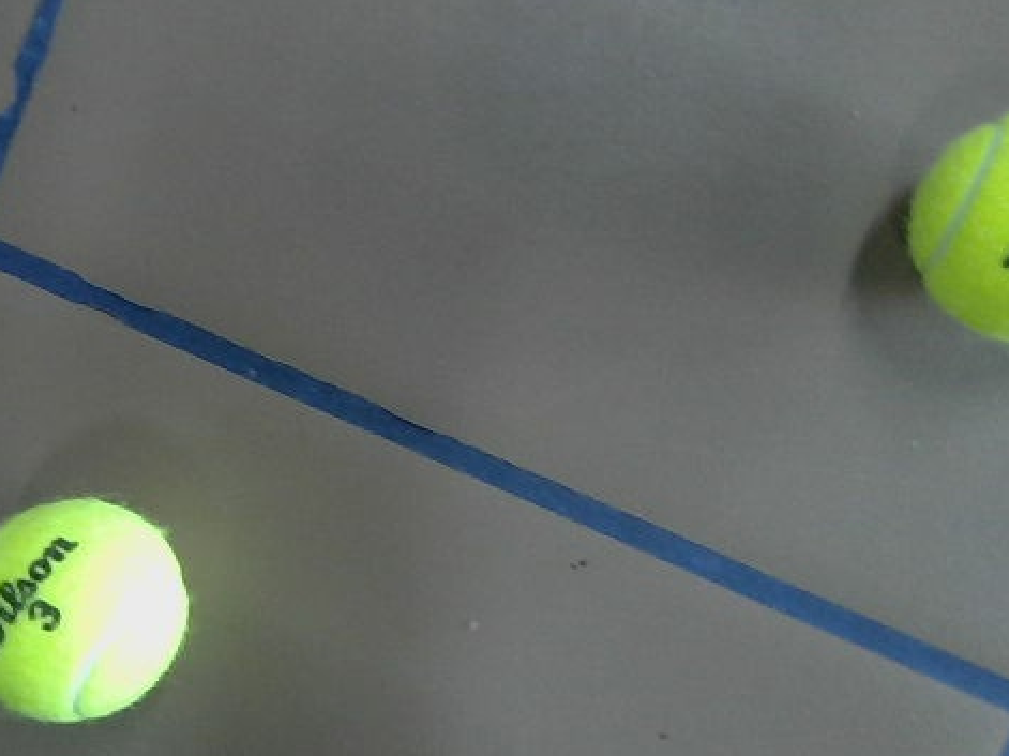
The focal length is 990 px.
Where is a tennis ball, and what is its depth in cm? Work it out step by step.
Location: (71, 615)
Opposite edges: (47, 503), (94, 716)
Span in pixels = √((94 − 47)² + (716 − 503)²) = 218 px
Real span ≈ 6.6 cm
Depth = focal length × real span / span in pixels = 990 × 6.6 / 218 = 30.0 cm
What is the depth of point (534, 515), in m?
0.339
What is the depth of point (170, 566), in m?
0.310
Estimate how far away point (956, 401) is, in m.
0.330
